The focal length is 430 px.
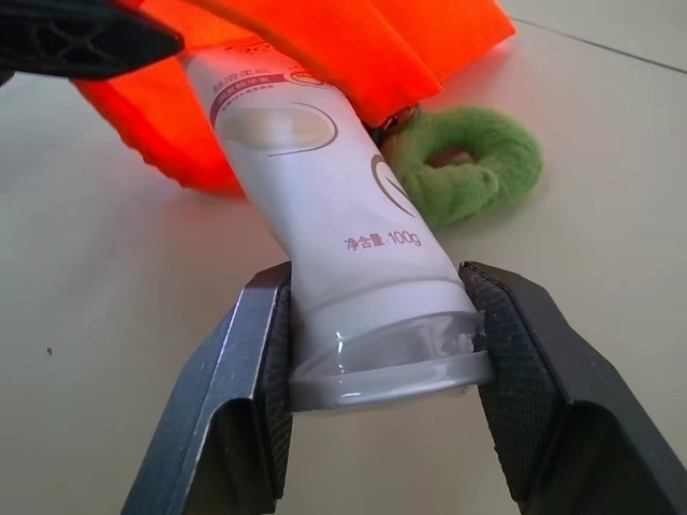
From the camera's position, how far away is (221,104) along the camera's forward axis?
0.134m

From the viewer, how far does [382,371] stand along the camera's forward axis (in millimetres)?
68

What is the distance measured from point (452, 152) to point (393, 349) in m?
0.137

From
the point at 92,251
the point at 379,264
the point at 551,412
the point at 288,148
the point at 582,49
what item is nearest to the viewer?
the point at 551,412

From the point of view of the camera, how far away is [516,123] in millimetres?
181

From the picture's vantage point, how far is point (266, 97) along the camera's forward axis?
129 mm

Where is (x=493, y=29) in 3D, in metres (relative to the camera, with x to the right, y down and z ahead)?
(0.089, -0.130, 0.240)

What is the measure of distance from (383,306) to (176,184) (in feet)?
0.466

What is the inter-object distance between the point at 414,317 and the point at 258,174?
63 mm

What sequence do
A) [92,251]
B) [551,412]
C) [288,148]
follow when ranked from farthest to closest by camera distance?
[92,251] → [288,148] → [551,412]

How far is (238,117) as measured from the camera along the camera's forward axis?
12.8cm

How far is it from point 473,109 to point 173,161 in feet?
0.433

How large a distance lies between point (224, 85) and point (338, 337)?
3.94 inches

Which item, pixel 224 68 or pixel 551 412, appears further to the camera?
pixel 224 68

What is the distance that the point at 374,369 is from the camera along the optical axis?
0.069m

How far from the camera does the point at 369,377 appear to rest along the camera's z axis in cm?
6.8

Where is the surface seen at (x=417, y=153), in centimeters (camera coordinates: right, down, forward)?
(3.2, -4.2, 17.3)

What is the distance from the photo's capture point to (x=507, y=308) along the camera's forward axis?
73 mm

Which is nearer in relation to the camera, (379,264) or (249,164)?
(379,264)

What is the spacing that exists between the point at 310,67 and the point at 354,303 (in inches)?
3.73

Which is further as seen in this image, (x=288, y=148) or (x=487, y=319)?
(x=288, y=148)

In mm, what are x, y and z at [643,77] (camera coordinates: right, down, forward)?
(163, -96, 223)

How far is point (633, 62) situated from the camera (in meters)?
0.234
